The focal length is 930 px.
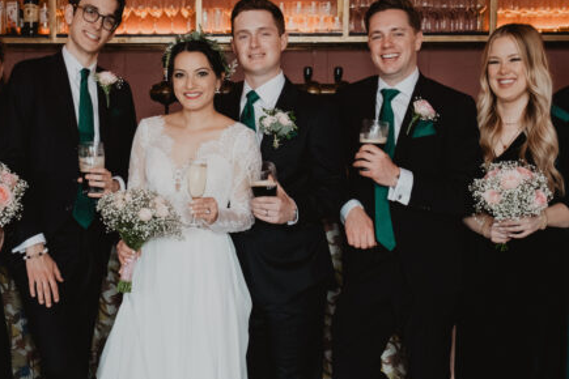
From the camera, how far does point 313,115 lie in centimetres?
292

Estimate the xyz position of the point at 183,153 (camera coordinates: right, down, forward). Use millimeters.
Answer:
(-312, -112, 2859)

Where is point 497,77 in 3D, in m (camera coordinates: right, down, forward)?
(0.65, -0.34, 2.96)

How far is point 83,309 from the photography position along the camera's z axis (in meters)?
2.94

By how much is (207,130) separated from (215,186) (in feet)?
0.63

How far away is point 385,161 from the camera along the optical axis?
2763 millimetres

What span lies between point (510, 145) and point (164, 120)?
1081 mm

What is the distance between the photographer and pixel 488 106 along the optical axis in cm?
303

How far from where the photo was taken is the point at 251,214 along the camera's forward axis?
2.87m

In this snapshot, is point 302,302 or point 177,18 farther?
point 177,18

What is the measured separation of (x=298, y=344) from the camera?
2.93 meters

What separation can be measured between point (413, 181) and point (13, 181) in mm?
1188

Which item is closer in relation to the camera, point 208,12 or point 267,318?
point 267,318

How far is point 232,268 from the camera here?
286 centimetres

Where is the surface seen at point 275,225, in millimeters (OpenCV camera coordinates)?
(-30, 112, 2890)

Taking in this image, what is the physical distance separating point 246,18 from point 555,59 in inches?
156

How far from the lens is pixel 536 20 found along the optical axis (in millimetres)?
6073

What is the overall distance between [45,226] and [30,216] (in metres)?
0.06

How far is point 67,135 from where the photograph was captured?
2906 millimetres

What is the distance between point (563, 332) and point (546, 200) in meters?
0.49

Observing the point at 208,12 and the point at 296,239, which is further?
the point at 208,12
